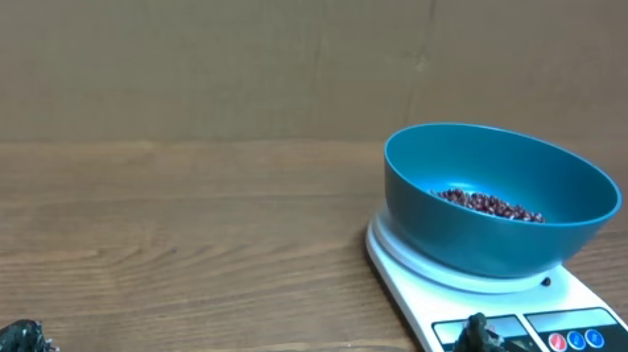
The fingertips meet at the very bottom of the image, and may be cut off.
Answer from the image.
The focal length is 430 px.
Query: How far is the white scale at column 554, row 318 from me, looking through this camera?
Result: Approx. 306 millimetres
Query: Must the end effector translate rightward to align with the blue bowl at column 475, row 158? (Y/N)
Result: Y
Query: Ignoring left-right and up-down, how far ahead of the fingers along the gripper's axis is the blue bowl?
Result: Approx. 311 millimetres
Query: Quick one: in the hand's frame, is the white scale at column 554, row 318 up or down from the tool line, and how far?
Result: 144 millimetres down
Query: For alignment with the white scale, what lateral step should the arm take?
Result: 216 millimetres right
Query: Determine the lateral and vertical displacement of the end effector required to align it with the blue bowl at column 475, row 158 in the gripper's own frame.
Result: 209 millimetres right and 78 millimetres down
